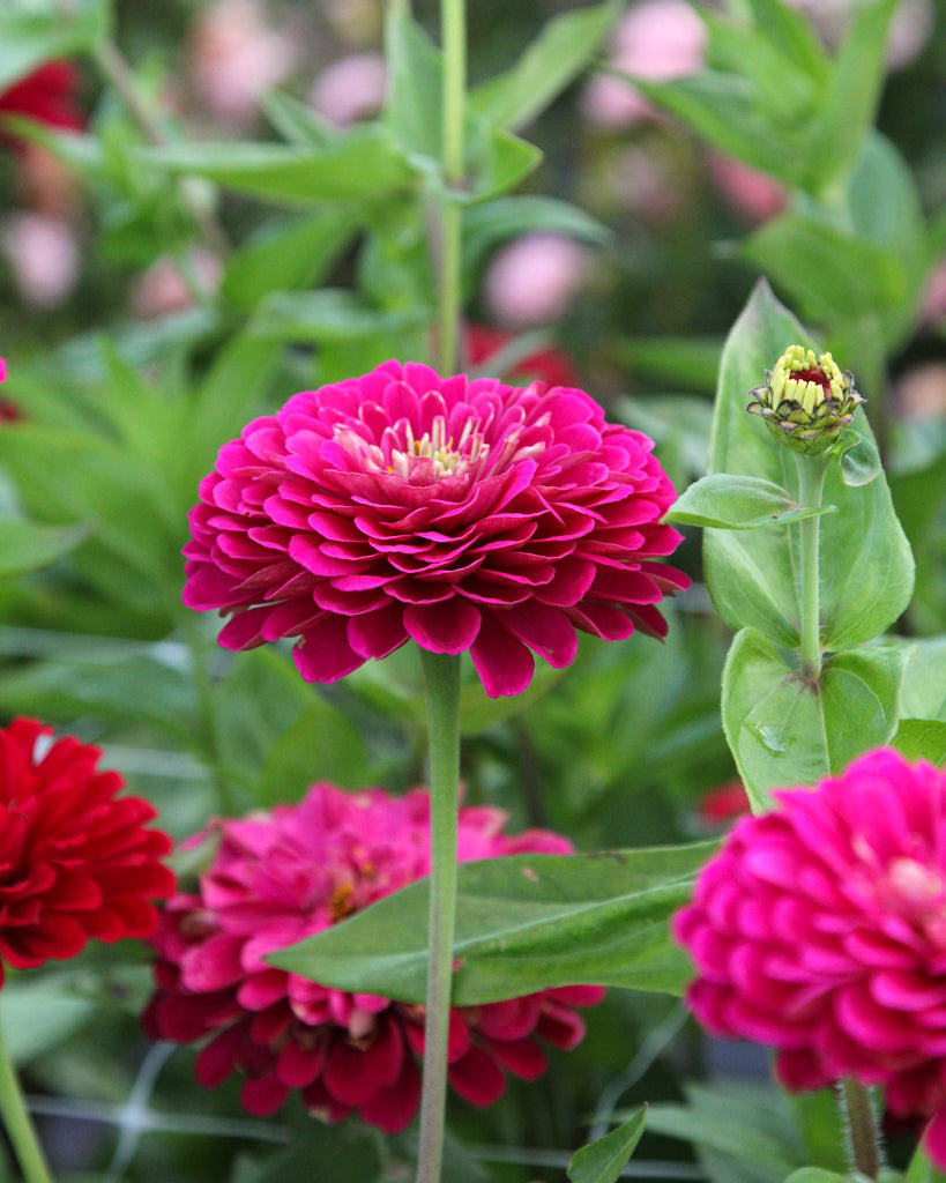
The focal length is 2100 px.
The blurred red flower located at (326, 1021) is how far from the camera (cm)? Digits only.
43.8
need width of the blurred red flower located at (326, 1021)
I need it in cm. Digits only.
9.4
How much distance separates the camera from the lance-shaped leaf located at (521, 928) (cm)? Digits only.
40.7
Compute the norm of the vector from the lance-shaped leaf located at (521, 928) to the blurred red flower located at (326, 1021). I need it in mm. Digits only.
57
